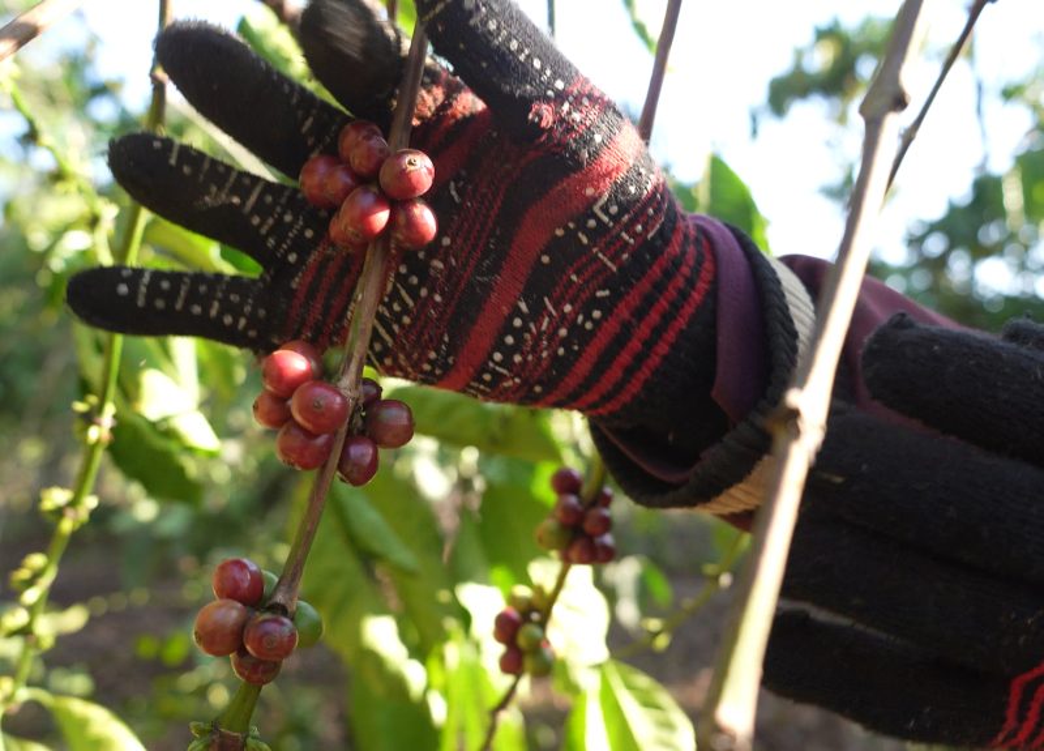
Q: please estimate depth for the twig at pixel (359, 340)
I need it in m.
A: 0.388 meters
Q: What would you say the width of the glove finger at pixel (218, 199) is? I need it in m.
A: 0.021 meters
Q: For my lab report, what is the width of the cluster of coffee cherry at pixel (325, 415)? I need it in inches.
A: 1.6 inches
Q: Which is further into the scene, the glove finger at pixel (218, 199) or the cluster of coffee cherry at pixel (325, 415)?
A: The glove finger
